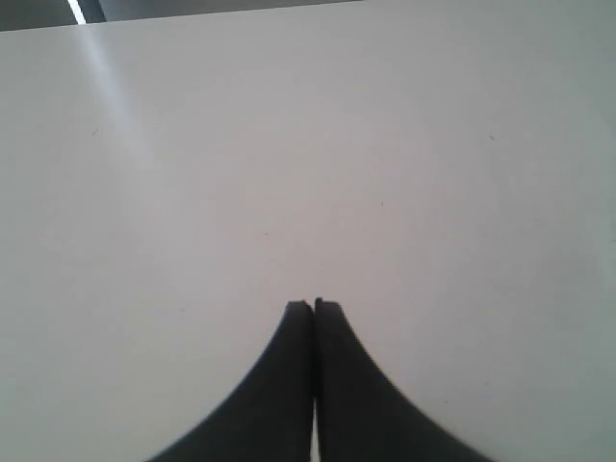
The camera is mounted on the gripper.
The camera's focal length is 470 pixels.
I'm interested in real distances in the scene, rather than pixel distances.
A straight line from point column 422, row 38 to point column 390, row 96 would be 5.7 inches long.
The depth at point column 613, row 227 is 12.4 inches.
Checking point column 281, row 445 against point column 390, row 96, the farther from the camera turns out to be point column 390, row 96.
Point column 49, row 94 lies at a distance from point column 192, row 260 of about 13.5 inches.
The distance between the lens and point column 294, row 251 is 12.7 inches.
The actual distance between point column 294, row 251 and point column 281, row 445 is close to 10.2 inches.
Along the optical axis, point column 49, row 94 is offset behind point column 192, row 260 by 8.5 inches.
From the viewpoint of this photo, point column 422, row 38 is 22.4 inches away.
